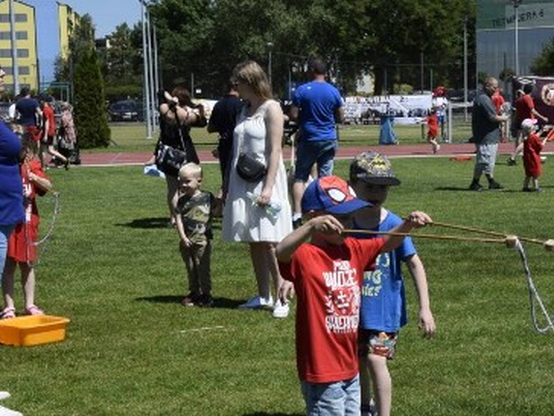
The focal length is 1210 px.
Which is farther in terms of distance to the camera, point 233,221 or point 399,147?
point 399,147

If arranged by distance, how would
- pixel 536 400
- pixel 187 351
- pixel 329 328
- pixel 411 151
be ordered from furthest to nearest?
pixel 411 151, pixel 187 351, pixel 536 400, pixel 329 328

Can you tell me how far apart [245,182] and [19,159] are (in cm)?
297

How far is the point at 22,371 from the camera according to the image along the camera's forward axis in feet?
27.9

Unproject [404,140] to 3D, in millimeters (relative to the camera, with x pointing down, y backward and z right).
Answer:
(-2659, -48119, 5041)

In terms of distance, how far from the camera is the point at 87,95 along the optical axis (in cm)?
4275

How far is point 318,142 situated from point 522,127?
992 centimetres

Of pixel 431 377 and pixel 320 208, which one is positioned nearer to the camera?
pixel 320 208

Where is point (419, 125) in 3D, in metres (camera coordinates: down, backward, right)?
(-4.24, -62.45, 7.33)

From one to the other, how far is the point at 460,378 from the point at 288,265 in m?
3.00

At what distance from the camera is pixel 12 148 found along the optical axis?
7.24 m

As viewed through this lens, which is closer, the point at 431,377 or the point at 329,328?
the point at 329,328

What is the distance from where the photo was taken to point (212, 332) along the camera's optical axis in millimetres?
9572

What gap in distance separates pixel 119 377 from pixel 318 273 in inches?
135

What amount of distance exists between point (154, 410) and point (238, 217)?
2.94 meters

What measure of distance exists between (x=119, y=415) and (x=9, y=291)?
3.30 metres

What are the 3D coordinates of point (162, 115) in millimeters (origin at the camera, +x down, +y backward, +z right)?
(-1103, -14789, -1361)

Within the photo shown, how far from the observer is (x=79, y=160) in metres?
34.0

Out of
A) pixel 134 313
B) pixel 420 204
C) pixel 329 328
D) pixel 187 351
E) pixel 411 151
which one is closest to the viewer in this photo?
pixel 329 328

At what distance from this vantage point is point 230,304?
1085 cm

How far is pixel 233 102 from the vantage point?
12.6 meters

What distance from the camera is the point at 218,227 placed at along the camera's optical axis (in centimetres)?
1672

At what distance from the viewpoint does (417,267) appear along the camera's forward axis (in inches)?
242
